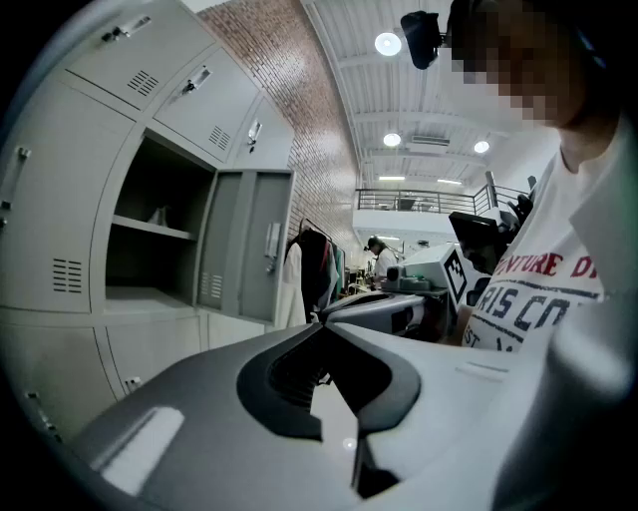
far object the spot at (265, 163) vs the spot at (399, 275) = spot at (265, 163)
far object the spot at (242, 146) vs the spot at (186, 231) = spot at (242, 146)
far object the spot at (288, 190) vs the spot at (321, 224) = spot at (321, 224)
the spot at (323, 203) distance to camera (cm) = 241.9
